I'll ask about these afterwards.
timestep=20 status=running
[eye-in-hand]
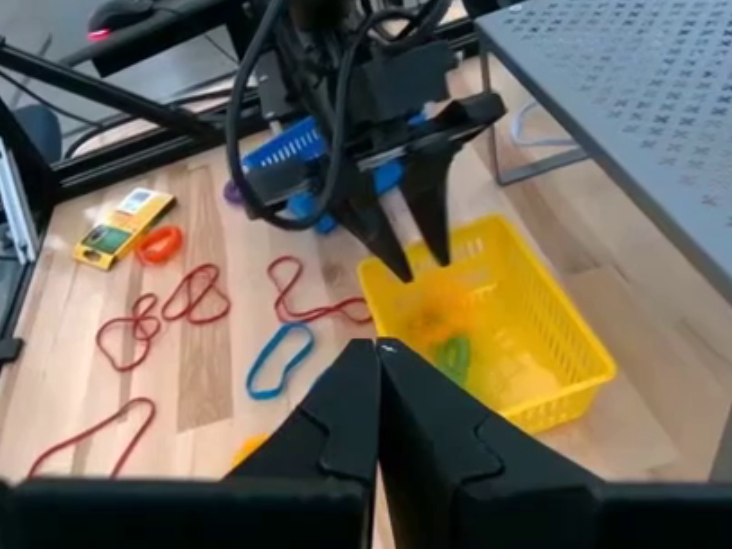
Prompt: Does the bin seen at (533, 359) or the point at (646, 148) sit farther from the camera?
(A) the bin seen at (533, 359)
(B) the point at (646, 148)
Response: A

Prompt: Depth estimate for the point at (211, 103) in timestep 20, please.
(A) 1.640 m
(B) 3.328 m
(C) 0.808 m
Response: C

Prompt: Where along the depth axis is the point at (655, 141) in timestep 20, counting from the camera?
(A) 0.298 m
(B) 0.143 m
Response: A

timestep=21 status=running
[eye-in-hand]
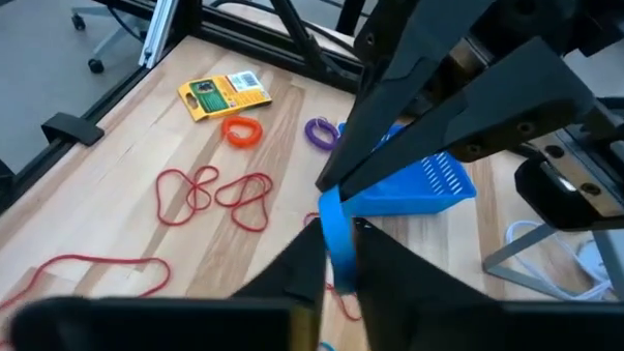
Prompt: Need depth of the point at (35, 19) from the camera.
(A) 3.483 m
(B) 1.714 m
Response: B

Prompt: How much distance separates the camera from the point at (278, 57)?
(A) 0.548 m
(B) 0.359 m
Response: A

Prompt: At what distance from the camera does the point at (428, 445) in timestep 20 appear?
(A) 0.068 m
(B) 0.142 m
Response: A

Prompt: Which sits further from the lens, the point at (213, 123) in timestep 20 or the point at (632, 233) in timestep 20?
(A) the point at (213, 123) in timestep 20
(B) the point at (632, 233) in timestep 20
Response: A

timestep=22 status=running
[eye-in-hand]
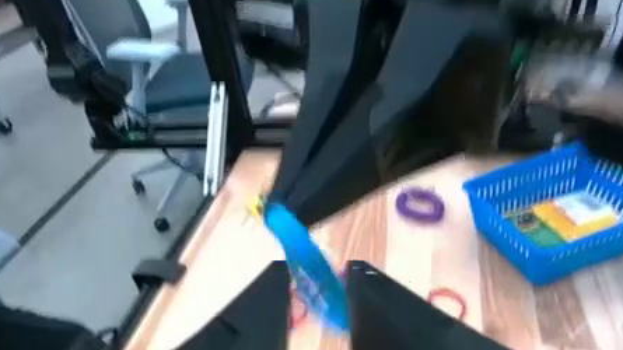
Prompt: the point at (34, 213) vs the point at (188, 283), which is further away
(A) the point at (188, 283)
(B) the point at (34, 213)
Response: B

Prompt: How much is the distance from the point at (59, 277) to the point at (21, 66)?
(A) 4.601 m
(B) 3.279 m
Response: B

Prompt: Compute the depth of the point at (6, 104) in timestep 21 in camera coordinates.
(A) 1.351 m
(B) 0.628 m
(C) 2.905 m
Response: A

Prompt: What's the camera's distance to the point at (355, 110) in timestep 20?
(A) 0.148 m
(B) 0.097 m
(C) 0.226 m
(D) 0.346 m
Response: D

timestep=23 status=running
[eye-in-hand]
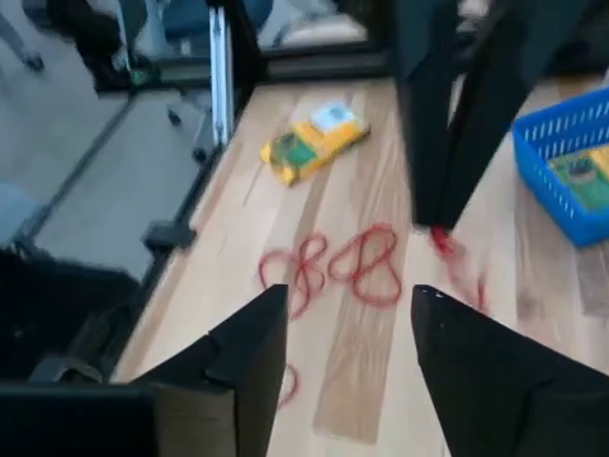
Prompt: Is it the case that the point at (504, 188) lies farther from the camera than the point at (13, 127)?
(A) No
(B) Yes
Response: A

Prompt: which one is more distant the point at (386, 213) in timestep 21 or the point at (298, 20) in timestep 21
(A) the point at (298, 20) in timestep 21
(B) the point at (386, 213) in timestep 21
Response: A

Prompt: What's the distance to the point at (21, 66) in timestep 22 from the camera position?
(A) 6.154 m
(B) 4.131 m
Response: B

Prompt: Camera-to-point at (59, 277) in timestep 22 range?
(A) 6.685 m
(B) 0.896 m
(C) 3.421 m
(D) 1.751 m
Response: D

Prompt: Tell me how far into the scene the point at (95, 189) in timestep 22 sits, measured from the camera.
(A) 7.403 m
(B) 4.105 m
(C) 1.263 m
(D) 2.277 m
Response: D

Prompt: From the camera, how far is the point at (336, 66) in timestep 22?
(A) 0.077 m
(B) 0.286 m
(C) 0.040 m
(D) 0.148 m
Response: D

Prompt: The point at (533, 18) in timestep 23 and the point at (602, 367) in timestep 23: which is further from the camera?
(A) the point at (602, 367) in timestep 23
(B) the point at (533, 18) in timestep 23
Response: A

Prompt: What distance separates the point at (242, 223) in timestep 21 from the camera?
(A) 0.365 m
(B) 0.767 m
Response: A

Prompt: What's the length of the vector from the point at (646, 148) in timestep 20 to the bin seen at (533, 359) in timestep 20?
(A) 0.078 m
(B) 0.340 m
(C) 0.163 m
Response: C

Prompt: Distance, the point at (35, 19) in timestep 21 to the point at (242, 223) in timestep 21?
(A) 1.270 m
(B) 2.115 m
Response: B

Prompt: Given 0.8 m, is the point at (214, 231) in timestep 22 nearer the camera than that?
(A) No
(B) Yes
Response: B

